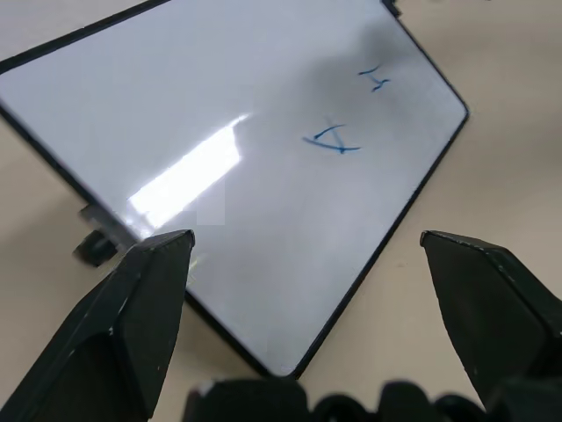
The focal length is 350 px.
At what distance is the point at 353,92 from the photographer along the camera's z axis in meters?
0.262

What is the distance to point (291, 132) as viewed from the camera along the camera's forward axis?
22.6 cm

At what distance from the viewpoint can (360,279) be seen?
0.222m

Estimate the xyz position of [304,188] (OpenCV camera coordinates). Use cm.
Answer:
(1.5, -1.5, 22.0)

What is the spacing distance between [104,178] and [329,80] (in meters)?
0.169

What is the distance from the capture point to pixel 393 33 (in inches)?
11.99

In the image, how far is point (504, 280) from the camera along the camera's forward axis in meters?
0.068

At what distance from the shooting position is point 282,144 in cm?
22.1

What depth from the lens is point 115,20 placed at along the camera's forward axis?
189 mm

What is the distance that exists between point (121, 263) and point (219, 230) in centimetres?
11.6

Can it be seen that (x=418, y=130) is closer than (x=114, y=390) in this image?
No

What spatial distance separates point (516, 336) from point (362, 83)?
0.239 metres

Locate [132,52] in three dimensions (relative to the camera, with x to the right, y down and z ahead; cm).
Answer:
(-8.2, -8.9, 18.9)

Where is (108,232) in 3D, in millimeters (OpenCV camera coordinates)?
(-84, 10, 167)

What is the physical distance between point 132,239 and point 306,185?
108mm

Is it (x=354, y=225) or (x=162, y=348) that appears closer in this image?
(x=162, y=348)

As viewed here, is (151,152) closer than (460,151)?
Yes

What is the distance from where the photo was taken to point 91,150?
0.167m

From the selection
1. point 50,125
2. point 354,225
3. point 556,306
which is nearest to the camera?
point 556,306

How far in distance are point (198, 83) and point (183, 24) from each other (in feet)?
0.131

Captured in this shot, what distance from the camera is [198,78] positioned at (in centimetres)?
20.5

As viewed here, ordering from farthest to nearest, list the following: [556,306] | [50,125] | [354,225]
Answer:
[354,225] → [50,125] → [556,306]

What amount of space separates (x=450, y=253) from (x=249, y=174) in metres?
0.136
